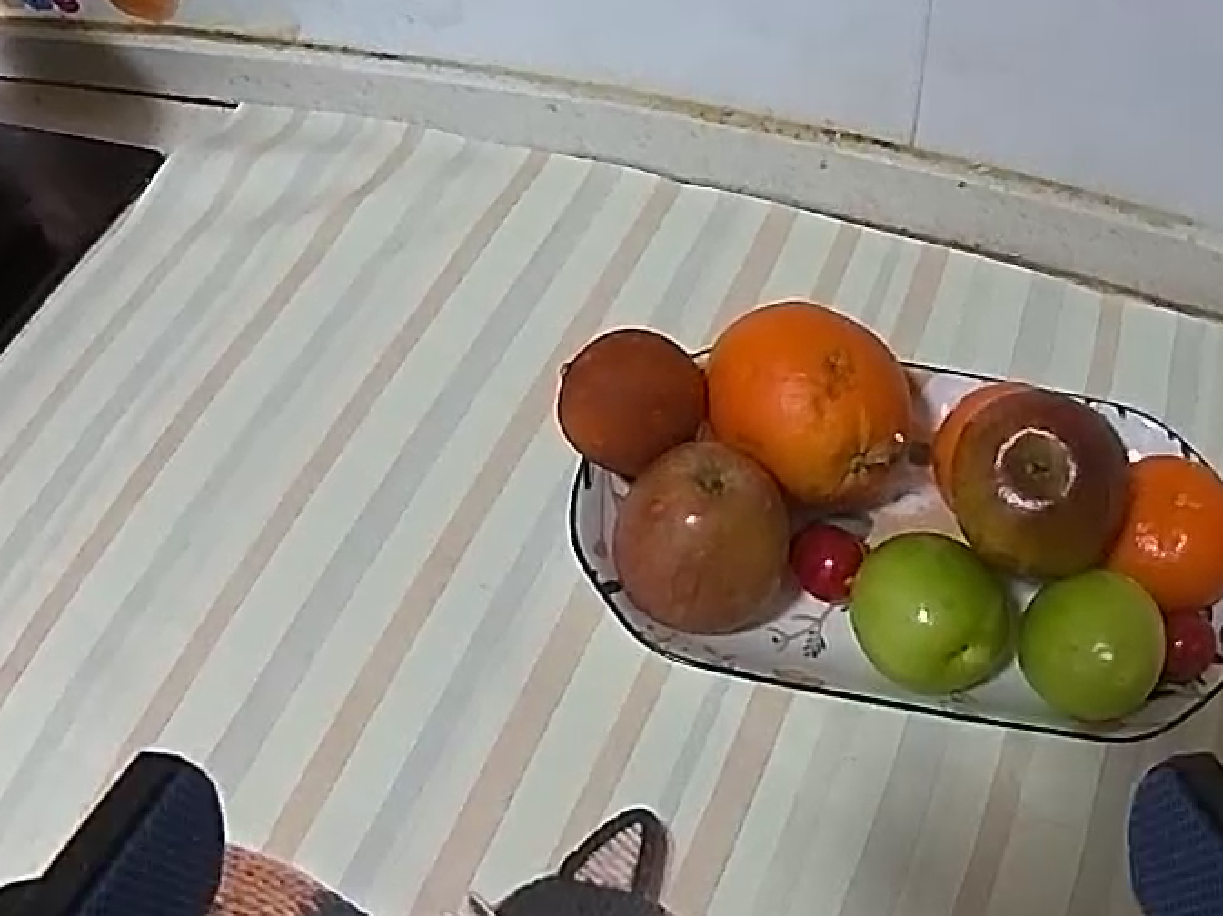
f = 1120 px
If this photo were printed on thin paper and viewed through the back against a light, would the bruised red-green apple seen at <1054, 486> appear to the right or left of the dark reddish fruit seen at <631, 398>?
left
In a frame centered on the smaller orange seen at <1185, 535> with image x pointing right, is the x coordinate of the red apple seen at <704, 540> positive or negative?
negative
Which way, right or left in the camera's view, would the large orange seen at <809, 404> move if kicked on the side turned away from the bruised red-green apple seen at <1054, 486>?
right
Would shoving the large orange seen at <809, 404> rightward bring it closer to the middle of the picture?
no
